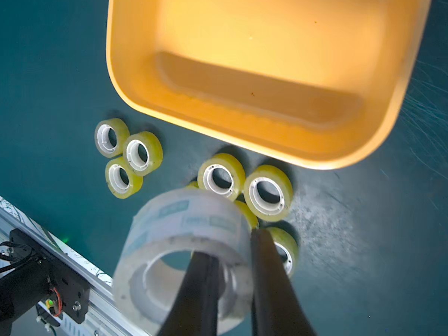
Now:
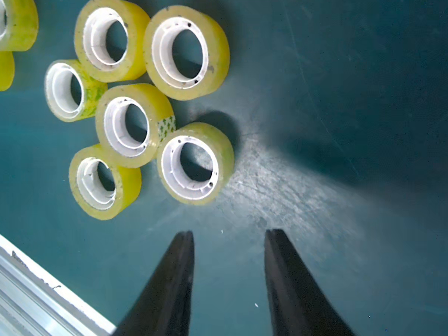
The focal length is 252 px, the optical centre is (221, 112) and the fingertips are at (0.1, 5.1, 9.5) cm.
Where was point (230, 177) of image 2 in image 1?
[297, 262]
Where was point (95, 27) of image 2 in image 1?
[209, 171]
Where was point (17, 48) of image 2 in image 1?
[149, 172]
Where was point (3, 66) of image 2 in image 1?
[138, 181]
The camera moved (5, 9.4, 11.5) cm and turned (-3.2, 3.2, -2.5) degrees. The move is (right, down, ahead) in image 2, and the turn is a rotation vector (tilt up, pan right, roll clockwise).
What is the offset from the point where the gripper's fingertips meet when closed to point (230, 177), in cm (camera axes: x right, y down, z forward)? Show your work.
Match in image 1: (297, 262)
Lens distortion: small, but non-square pixels can throw off triangulation
Depth ≈ 15.0 cm
Right of the camera ≈ 0.5 cm
Down from the camera ≈ 3.6 cm
From the fingertips = (right, down, depth) − fingertips = (0.5, 3.6, 15.0) − (0.1, 5.1, 9.5) = (0.4, -1.5, 5.5) cm
Is that point where the fingertips would close? no
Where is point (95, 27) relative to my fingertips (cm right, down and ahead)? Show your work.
Match in image 1: (209, 171)
Lens distortion: small, but non-square pixels can throw off triangulation
Depth ≈ 16.1 cm
Right of the camera ≈ -8.1 cm
Down from the camera ≈ -5.1 cm
From the fingertips = (right, down, depth) − fingertips = (-8.1, -5.1, 16.1) − (0.1, 5.1, 9.5) = (-8.2, -10.2, 6.6) cm
Is that point where the fingertips would close? no
